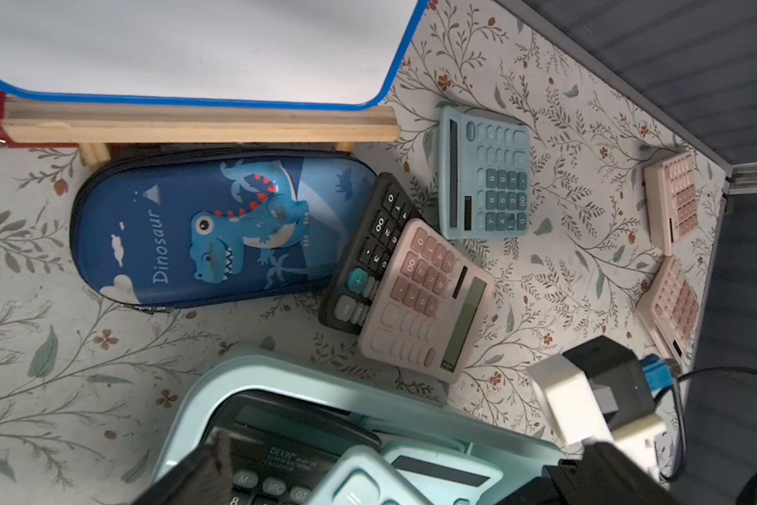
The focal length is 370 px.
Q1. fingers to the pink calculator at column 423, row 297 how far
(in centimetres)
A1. 25.1

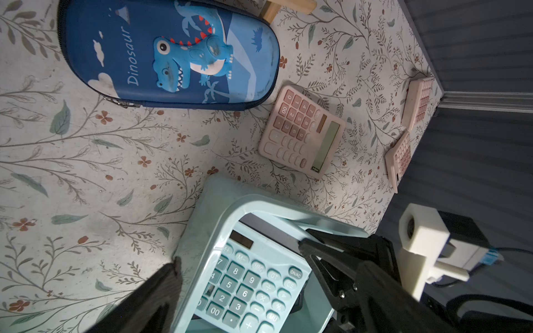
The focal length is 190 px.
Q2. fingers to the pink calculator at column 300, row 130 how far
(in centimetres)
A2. 27.1

